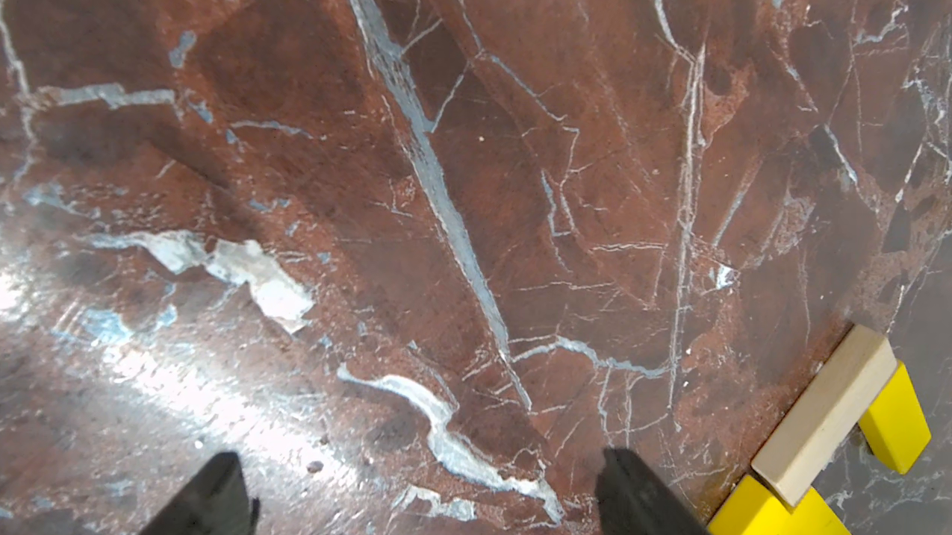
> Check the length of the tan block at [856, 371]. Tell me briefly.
3.6 inches, roughly.
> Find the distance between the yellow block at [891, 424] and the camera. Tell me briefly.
Approximately 10.9 inches.
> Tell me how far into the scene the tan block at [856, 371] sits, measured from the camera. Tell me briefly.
Roughly 9.8 inches from the viewpoint.
